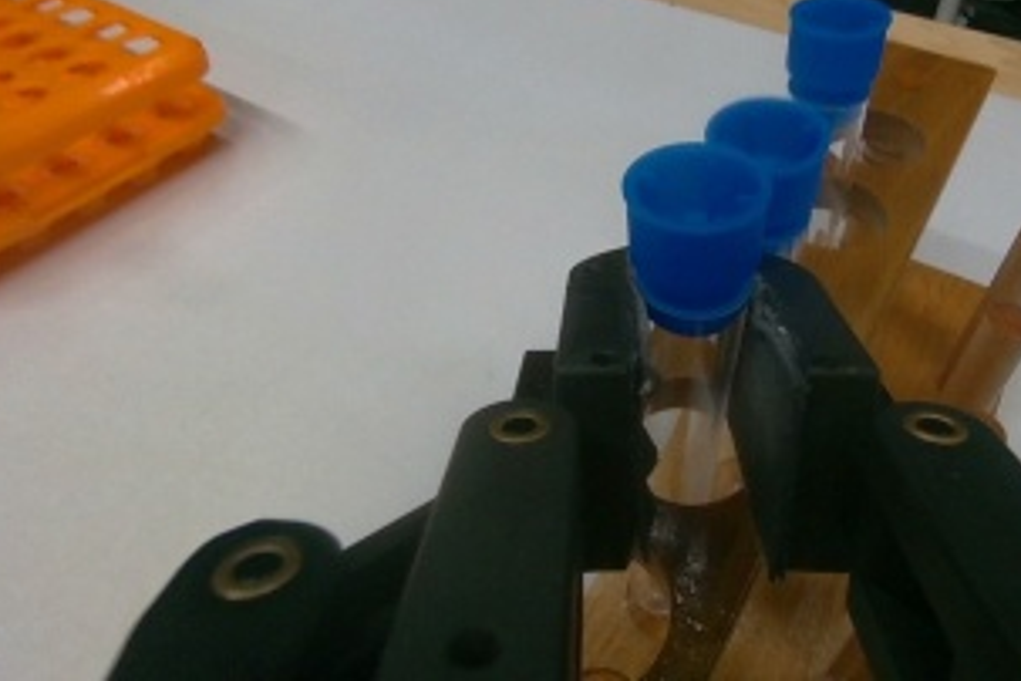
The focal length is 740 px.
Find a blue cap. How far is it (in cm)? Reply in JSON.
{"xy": [695, 187], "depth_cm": 7.1}
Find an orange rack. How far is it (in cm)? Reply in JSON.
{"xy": [55, 99], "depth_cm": 25.1}
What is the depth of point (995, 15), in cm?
166.2
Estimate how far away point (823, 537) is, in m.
0.078
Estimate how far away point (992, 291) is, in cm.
17.1
